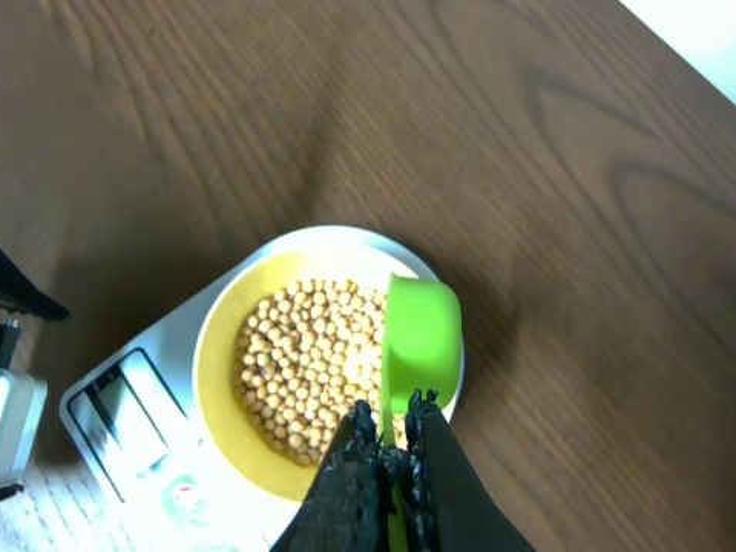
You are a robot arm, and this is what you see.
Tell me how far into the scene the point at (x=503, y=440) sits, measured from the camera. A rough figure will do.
297 mm
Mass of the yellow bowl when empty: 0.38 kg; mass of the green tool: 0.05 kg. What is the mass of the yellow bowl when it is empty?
The empty yellow bowl has a mass of 0.38 kg.
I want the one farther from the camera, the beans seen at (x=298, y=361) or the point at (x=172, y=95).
the point at (x=172, y=95)
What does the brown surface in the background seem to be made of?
It seems to be made of wood, or something with a wood-grain finish.
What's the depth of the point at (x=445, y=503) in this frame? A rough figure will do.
63 mm
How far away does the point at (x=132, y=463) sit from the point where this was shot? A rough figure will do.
279 mm
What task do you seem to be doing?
I seem to be scooping soybeans from a bowl on a kitchen scale with a green scoop.
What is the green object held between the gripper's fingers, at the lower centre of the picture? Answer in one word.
Scoop
